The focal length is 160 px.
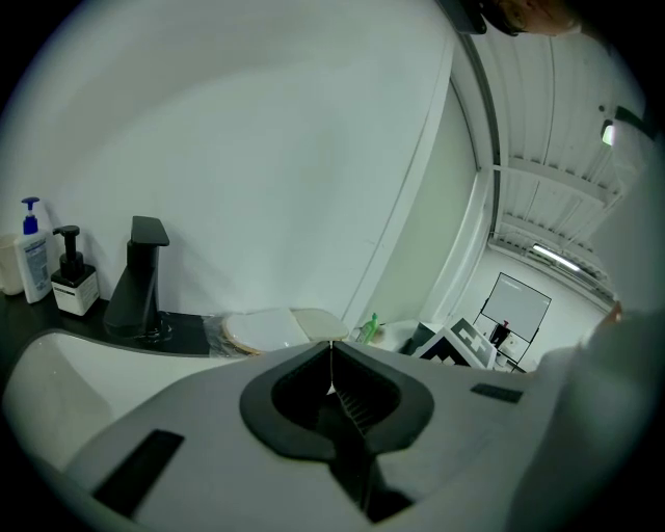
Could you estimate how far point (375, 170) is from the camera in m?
0.37

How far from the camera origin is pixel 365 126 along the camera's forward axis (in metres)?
0.30

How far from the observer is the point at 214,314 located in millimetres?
280

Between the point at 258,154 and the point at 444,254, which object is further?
the point at 444,254

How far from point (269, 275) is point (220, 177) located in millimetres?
212

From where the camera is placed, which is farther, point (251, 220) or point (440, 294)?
point (440, 294)

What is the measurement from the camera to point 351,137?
0.29m

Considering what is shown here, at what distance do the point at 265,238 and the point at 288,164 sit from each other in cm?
14.7

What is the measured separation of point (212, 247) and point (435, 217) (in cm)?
137.0

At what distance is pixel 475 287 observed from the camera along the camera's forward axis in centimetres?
318.1

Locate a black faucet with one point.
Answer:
(136, 280)

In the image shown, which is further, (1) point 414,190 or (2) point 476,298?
(2) point 476,298

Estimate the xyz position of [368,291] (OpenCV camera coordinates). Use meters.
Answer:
(0.129, 0.091, 0.557)

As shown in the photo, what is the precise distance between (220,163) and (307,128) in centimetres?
17.0

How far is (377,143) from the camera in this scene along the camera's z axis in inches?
13.21

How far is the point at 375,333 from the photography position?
3.441ft

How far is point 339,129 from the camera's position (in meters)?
0.27

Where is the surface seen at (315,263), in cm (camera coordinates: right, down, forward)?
(-4.3, -0.7, 38.2)
